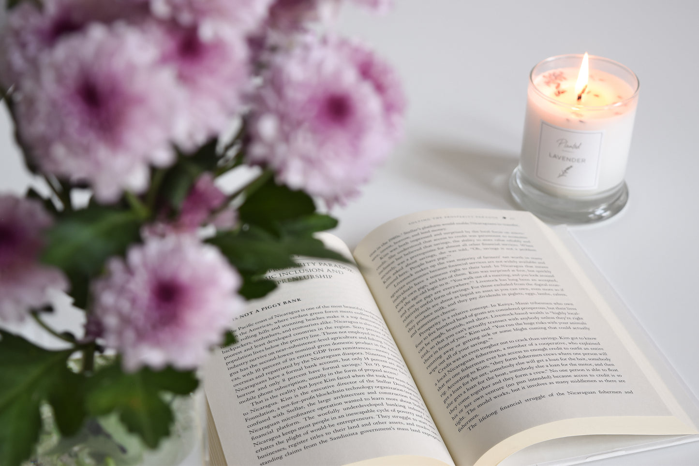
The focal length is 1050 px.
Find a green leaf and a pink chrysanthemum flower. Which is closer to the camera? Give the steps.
Green leaf: pixel (138, 398), depth ≈ 44.4 cm
Pink chrysanthemum flower: pixel (100, 109), depth ≈ 37.2 cm
Compare the depths: 37.2 < 44.4
Closer: pink chrysanthemum flower
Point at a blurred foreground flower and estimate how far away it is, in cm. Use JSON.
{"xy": [166, 302], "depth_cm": 39.4}
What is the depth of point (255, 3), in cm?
38.4
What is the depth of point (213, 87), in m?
0.392
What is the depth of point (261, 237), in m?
0.472
